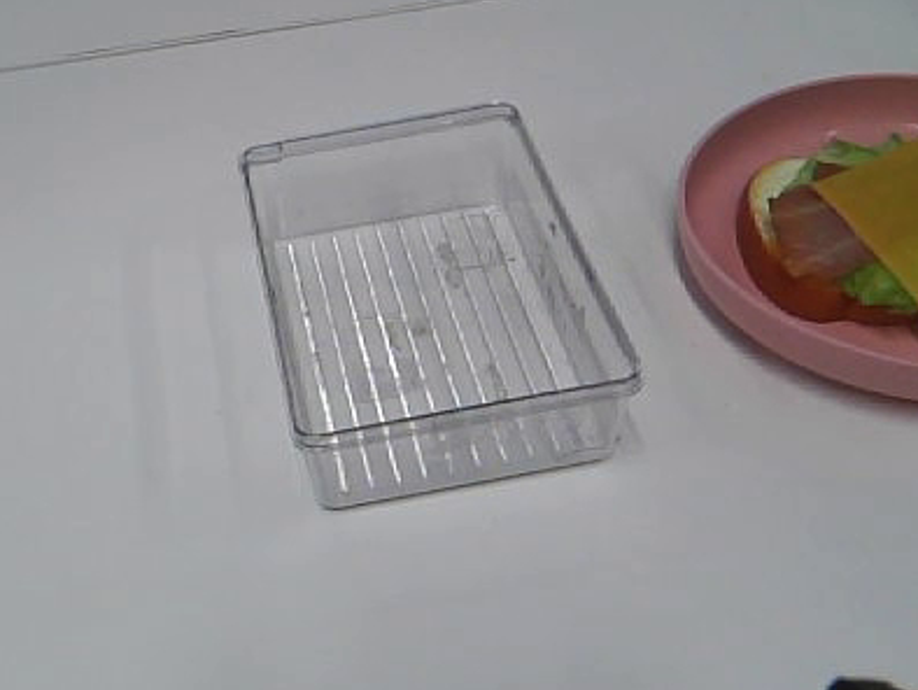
[request] width of the bacon at 821,245 (inches)?
[reply] 1.2 inches
